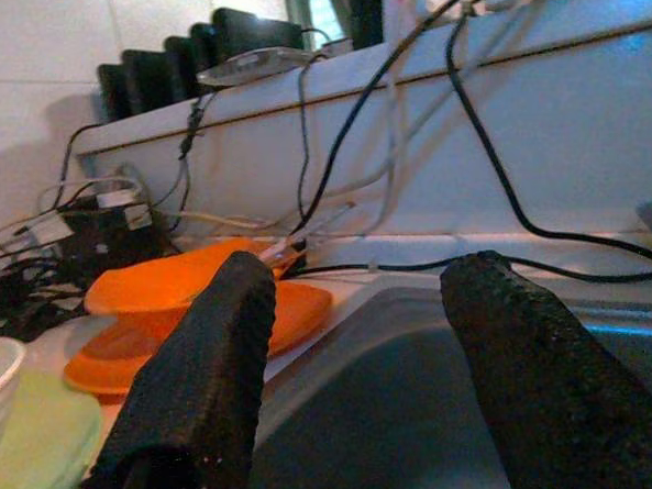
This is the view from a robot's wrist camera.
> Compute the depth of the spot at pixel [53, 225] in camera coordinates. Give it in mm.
Approximately 636 mm.
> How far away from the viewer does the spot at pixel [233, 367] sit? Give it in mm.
Looks like 67 mm.
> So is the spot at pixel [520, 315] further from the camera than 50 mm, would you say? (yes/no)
Yes.
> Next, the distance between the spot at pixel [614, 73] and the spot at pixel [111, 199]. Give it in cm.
Estimated: 62.8 cm.
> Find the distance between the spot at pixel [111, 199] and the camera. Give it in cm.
Roughly 64.8 cm from the viewpoint.
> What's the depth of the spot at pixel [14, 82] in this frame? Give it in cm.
It's about 72.9 cm away.
